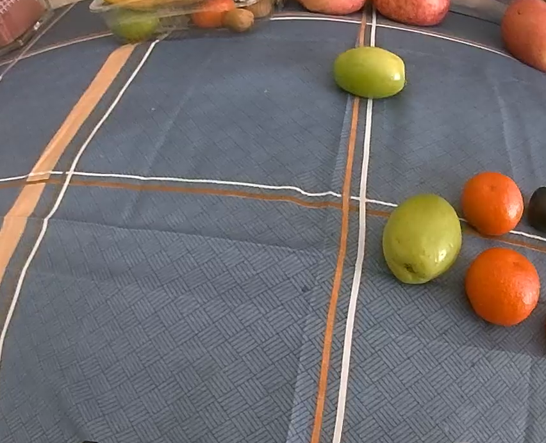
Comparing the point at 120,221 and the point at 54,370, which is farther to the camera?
the point at 120,221

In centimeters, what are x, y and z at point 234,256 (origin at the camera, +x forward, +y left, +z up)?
(20.4, 2.0, -1.8)

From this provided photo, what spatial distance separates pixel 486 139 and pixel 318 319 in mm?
177

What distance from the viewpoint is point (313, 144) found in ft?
0.810

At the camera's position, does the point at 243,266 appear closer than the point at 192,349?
No

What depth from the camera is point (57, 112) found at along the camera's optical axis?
0.308 m

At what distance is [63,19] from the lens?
458 mm

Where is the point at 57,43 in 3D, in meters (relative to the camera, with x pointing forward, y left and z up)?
(0.406, 0.257, 0.241)

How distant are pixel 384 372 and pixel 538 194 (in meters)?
0.145

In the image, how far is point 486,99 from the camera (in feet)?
0.874

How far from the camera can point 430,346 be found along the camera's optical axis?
0.555 ft

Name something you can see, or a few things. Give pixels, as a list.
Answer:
- clear glass tray (195,4)

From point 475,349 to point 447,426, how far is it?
0.041m

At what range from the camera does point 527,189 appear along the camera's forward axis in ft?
0.718

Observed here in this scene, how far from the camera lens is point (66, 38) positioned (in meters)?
0.409

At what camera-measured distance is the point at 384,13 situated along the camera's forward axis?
34.7 cm

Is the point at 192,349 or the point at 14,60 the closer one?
the point at 192,349

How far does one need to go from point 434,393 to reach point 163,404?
0.415ft
